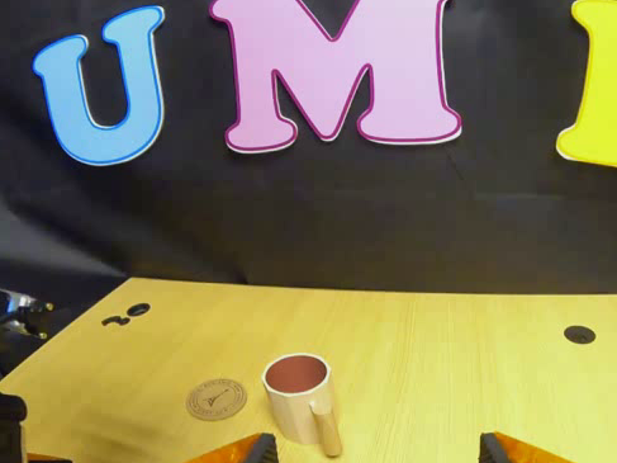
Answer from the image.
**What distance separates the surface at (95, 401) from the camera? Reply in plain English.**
The z-distance from the camera to the surface at (95, 401) is 52.7 cm.

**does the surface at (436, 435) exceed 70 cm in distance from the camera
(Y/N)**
N

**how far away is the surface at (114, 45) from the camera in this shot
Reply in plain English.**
The camera sees the surface at (114, 45) at a depth of 58.5 cm.

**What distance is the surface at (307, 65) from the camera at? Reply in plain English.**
The surface at (307, 65) is at a depth of 55.3 cm.

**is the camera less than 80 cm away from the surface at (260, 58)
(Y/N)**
Y

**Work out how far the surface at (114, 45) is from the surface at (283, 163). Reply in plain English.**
Measured in 3D, the distance from the surface at (114, 45) to the surface at (283, 163) is 39.6 cm.

